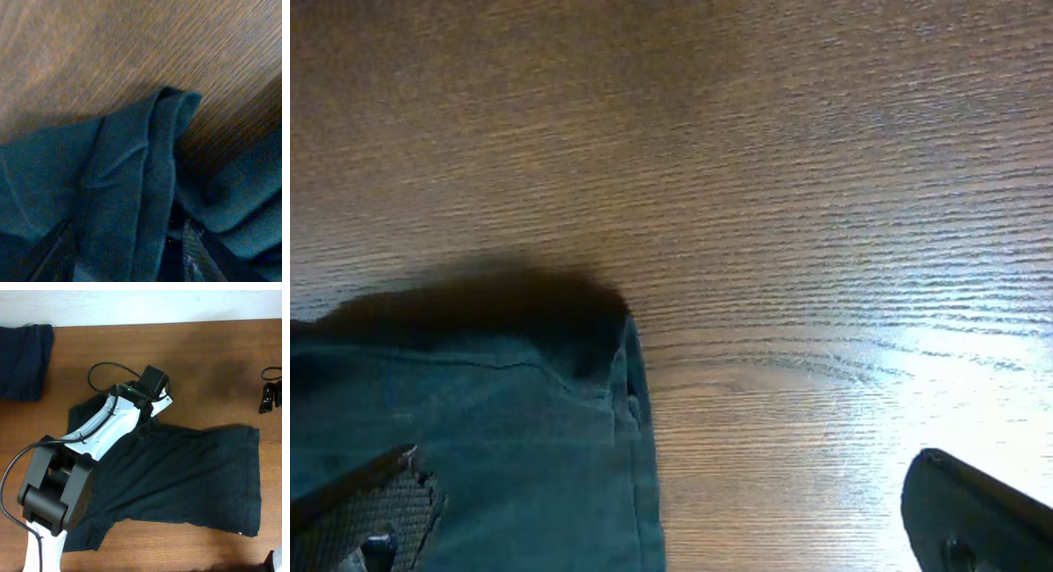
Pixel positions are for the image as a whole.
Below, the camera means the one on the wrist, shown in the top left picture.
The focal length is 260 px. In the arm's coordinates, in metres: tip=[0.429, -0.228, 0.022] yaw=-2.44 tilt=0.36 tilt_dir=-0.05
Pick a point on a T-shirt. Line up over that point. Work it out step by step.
T-shirt: pixel (130, 180)
Where the gripper would land: (127, 231)
Gap right in the picture: about -0.002 m
Gap up in the picture: about 0.018 m
Picture right, in the arm's axes = (cos(yaw), sin(yaw)) = (cos(-2.44), sin(-2.44)) = (-0.764, -0.645)
Picture up, in the arm's axes = (-sin(yaw), cos(yaw)) = (0.645, -0.764)
Move = gap right * picture right + gap up * picture up = -0.002 * (-0.764, -0.645) + 0.018 * (0.645, -0.764) = (0.013, -0.012) m
Target = tip + move = (0.429, -0.228) + (0.013, -0.012) = (0.442, -0.240) m
Distance to move = sqrt(0.013^2 + (-0.012)^2) = 0.018 m
Lined up to begin with (within 0.02 m)? 0.018 < 0.02, so yes
